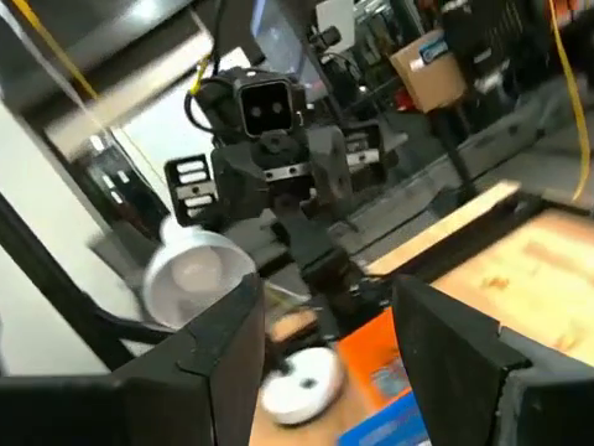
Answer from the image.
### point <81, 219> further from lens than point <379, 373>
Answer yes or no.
yes

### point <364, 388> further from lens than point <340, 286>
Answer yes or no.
no

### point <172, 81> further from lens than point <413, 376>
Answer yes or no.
yes

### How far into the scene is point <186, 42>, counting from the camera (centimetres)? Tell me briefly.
About 320.7 centimetres from the camera.

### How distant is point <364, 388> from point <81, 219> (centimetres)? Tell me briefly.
Around 334.8 centimetres.

